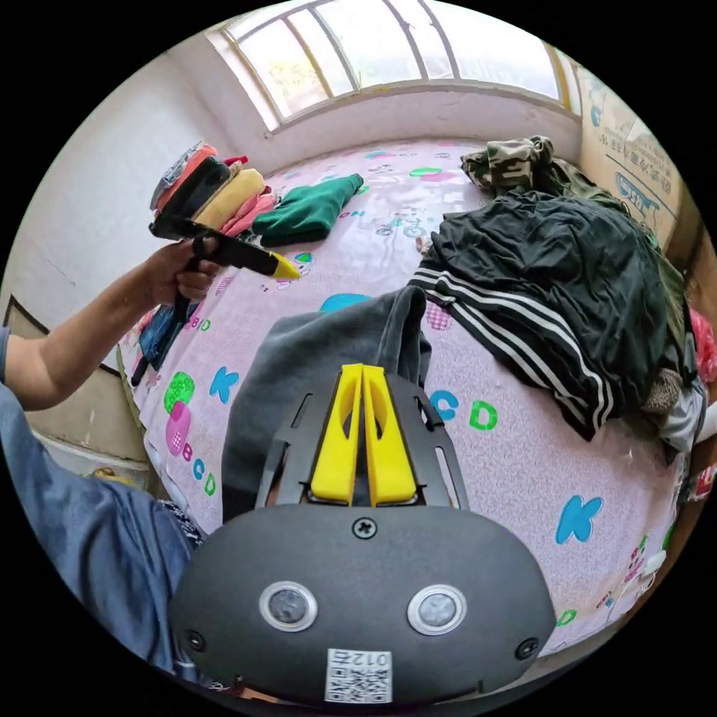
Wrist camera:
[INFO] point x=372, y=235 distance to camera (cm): 57.9
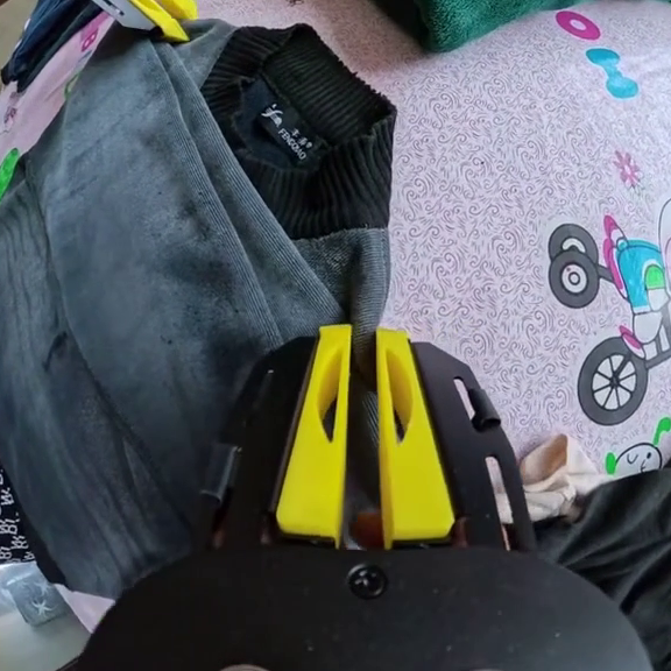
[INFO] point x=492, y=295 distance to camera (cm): 21.0
